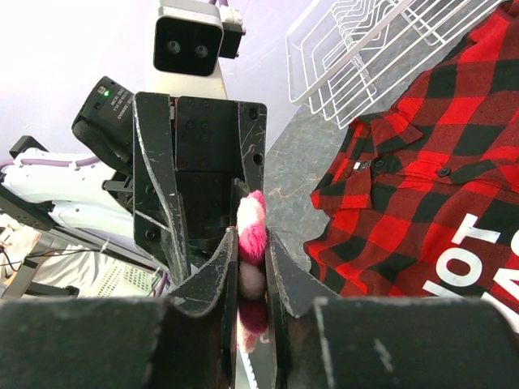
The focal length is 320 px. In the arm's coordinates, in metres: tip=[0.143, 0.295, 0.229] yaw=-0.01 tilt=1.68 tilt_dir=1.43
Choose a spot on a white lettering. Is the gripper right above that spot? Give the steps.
White lettering: pixel (455, 253)
Where the gripper would land: (466, 362)
Offset right in the image ≈ 0.035 m (measured in the arm's xy plane; from this camera angle, the point appears left of the landing spot)
Offset up in the image ≈ 0.083 m
Image right, in the arm's axes = (cos(yaw), sin(yaw)) = (cos(-0.01), sin(-0.01)) = (1.000, -0.010)
Image up, in the arm's axes = (-sin(yaw), cos(yaw)) = (0.010, 1.000)
Move = offset right × image right + offset up × image up = 0.035 × (1.000, -0.010) + 0.083 × (0.010, 1.000) = (0.036, 0.083) m
Target = tip + move = (0.143, 0.295) + (0.036, 0.083) = (0.179, 0.378) m
Distance to move = √(0.036² + 0.083²) = 0.090 m
Lined up (within 0.02 m)? 0.090 ≥ 0.02, so no
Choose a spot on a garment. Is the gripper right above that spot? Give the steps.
Garment: pixel (417, 194)
Where the gripper would land: (466, 362)
Offset right in the image ≈ 0.035 m (measured in the arm's xy plane; from this camera angle, the point appears left of the landing spot)
Offset up in the image ≈ 0.163 m
Image right, in the arm's axes = (cos(yaw), sin(yaw)) = (cos(-0.01), sin(-0.01)) = (1.000, -0.010)
Image up, in the arm's axes = (-sin(yaw), cos(yaw)) = (0.010, 1.000)
Move = offset right × image right + offset up × image up = 0.035 × (1.000, -0.010) + 0.163 × (0.010, 1.000) = (0.037, 0.163) m
Target = tip + move = (0.143, 0.295) + (0.037, 0.163) = (0.180, 0.458) m
Distance to move = √(0.037² + 0.163²) = 0.167 m
Lined up (within 0.02 m)? 0.167 ≥ 0.02, so no
